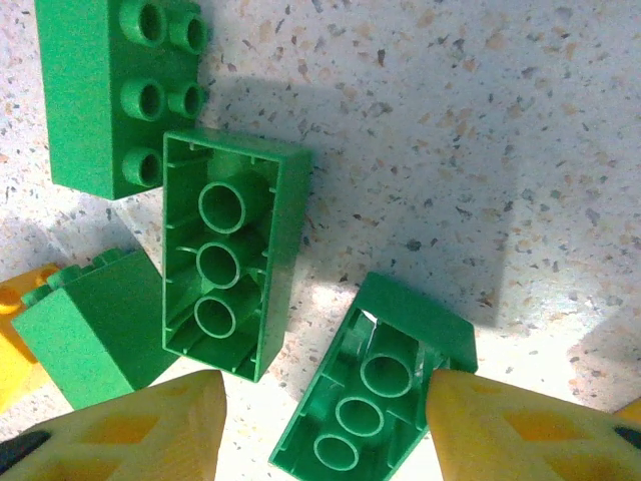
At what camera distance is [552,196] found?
0.092 metres

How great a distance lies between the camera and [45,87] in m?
0.088

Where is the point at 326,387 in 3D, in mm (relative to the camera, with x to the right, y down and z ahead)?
(1, 45, 122)

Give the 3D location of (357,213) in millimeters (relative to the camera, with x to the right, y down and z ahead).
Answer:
(10, -8, 109)

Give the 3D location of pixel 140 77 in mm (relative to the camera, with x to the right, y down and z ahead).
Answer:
(-41, -38, 88)

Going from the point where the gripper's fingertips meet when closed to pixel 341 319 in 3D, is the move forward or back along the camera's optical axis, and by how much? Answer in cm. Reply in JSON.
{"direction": "forward", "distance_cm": 2.8}

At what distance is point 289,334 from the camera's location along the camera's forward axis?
0.129 meters

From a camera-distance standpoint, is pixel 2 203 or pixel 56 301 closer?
pixel 56 301

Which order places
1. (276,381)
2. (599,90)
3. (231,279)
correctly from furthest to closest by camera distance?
(276,381)
(231,279)
(599,90)

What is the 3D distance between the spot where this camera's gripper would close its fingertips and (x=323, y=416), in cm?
3.9

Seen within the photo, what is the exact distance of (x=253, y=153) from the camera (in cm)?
8.7

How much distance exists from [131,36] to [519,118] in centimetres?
8.7

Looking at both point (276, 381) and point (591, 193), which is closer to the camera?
point (591, 193)

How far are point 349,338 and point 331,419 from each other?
0.078 feet

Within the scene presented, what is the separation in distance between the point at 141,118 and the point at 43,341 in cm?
7.7

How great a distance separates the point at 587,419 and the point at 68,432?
0.086 metres

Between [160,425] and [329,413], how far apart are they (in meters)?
0.062

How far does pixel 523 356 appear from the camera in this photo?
10.7 centimetres

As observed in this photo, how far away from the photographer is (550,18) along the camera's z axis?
8.2 centimetres

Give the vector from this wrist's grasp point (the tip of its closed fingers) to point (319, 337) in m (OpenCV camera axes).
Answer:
(-0.002, -0.005, 0.033)

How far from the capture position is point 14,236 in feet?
0.508

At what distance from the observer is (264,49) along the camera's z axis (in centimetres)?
10.2

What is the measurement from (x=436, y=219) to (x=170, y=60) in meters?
0.078

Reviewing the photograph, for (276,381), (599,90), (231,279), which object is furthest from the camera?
(276,381)

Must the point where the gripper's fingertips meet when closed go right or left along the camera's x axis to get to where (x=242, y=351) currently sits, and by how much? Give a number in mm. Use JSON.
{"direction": "left", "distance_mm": 24}

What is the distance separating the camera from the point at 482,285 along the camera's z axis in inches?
4.11

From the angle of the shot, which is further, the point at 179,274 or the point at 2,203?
the point at 2,203
